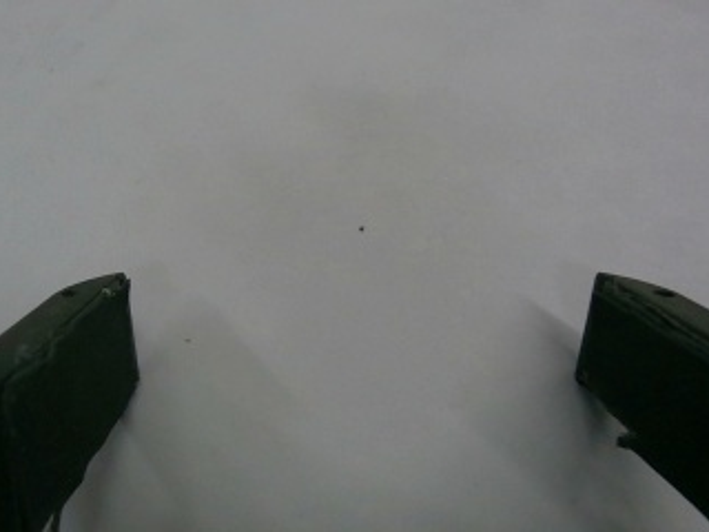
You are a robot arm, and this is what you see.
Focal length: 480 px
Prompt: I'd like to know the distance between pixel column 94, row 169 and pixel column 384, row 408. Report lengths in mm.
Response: 91 millimetres.

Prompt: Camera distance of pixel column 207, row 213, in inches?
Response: 4.4 inches.

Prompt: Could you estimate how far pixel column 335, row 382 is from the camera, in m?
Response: 0.098 metres.

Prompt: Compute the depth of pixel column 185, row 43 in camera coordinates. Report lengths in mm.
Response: 138 millimetres.

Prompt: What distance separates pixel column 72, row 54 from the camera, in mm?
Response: 133 millimetres.

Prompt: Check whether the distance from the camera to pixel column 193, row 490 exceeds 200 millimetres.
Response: No.

